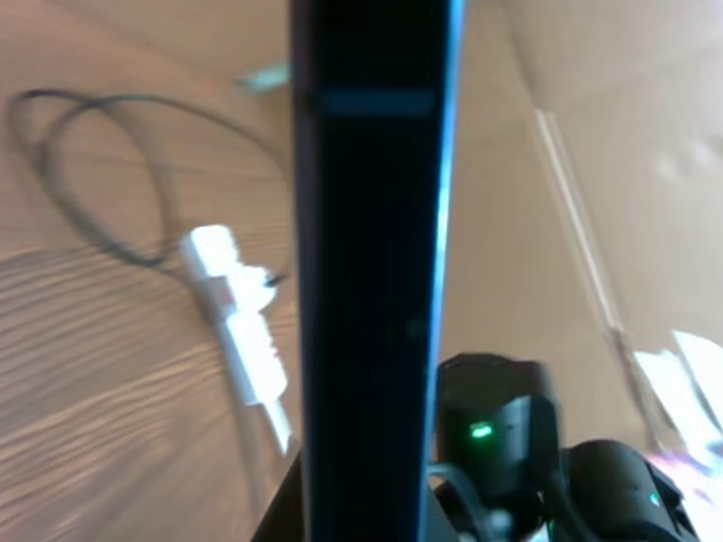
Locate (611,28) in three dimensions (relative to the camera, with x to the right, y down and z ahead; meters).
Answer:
(0.389, -0.379, 0.856)

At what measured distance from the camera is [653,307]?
886mm

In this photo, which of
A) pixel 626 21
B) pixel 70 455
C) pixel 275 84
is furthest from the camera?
pixel 275 84

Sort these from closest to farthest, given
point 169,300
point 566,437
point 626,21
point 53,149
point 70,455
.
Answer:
point 70,455, point 53,149, point 169,300, point 626,21, point 566,437

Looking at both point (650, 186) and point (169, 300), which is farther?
point (650, 186)

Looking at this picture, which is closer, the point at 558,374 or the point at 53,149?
the point at 53,149

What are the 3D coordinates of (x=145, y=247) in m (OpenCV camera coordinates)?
(-0.213, -0.023, 0.550)

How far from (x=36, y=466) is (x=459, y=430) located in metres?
0.280

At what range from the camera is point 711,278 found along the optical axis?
0.862 m

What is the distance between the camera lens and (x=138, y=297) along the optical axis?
51.7 centimetres

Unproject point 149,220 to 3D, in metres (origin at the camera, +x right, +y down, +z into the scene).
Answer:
(-0.218, -0.051, 0.572)

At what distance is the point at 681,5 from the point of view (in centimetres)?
83.1

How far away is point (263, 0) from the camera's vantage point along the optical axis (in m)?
0.723

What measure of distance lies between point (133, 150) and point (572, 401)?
0.773 m

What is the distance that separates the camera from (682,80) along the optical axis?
33.13 inches

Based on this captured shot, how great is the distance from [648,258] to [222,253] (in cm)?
66.6

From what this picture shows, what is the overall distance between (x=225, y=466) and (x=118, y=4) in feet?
1.637

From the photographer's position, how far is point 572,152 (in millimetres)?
888

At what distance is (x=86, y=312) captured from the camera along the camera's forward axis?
448 millimetres

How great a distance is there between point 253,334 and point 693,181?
0.711m

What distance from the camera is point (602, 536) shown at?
0.954ft

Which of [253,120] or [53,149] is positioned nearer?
[53,149]

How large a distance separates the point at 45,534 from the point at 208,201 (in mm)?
431
